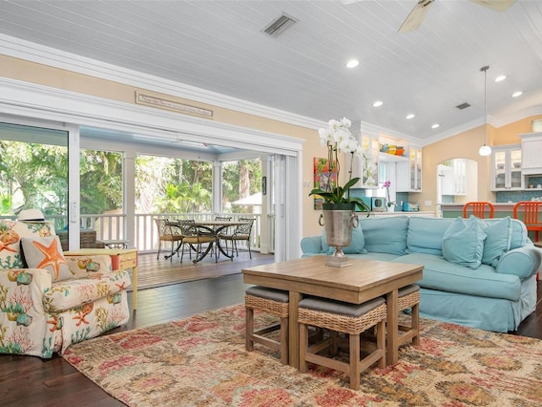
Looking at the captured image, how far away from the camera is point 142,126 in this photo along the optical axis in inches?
164

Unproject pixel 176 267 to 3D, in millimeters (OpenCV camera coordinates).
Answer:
(-1607, 1093, 6256)

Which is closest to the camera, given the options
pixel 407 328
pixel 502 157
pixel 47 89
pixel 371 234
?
pixel 407 328

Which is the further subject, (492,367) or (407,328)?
(407,328)

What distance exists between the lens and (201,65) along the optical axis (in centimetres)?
415

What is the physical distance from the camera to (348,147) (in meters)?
2.54

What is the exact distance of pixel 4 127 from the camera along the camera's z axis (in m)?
3.44

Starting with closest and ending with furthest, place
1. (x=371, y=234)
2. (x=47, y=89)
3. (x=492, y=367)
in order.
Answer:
1. (x=492, y=367)
2. (x=47, y=89)
3. (x=371, y=234)

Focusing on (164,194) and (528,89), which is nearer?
(528,89)

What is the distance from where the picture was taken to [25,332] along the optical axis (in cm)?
257

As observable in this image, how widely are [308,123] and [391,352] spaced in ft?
14.8

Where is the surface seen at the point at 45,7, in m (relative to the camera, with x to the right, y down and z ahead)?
(-1.83, -1.60, 3.04)

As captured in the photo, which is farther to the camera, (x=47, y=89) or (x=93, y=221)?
(x=93, y=221)

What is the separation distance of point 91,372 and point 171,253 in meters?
5.49

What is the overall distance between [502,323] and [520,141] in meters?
6.74

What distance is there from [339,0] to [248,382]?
3419 millimetres

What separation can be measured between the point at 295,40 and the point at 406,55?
1.76 m

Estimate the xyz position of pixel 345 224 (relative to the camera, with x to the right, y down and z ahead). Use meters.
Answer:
(0.54, 0.15, 2.58)

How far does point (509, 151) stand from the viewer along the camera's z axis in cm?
799

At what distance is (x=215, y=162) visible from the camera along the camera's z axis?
9513 mm

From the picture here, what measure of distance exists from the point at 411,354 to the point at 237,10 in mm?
3285

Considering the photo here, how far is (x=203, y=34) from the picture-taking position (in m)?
3.69

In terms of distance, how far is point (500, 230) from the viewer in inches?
130
